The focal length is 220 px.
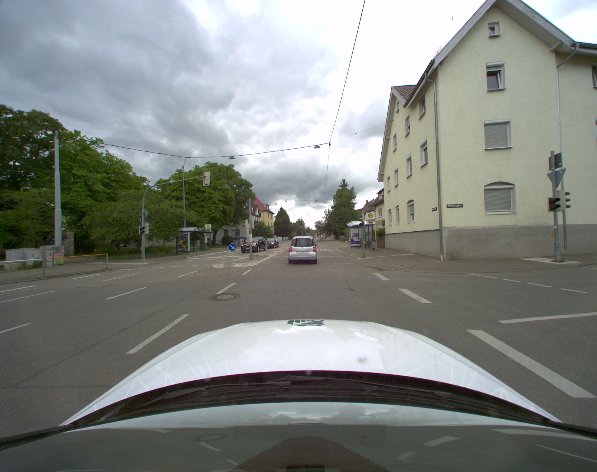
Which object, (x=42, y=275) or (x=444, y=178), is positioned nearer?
(x=444, y=178)

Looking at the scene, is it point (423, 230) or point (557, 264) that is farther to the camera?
point (423, 230)

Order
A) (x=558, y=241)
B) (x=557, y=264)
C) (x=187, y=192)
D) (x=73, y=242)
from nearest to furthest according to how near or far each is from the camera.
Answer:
(x=557, y=264) → (x=558, y=241) → (x=73, y=242) → (x=187, y=192)

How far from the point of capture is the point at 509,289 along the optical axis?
237 inches

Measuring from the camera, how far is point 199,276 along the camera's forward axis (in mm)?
9179

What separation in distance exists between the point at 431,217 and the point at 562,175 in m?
5.91

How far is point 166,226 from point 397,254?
1976 centimetres

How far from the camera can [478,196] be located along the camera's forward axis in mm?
11098

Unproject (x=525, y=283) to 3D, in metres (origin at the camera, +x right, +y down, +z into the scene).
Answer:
(6.49, 1.41, 6.49)

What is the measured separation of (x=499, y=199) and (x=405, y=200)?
18.7 feet

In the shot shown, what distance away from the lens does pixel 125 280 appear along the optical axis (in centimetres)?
930

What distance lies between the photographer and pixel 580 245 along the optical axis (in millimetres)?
10813

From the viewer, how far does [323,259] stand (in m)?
14.9

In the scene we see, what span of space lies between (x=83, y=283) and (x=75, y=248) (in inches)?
1051

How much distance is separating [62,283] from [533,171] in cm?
2202

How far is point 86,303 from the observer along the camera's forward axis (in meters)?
5.78

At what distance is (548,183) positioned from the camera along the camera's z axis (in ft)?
35.2

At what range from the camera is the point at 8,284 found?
404 inches

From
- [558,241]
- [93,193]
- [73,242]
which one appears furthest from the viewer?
[93,193]

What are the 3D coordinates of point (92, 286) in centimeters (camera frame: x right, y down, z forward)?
(-777, 189, 827)

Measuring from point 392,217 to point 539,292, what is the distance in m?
14.5

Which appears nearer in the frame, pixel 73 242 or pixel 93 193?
pixel 73 242

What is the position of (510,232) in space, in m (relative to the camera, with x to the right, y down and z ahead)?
(10.12, -0.11, 10.85)
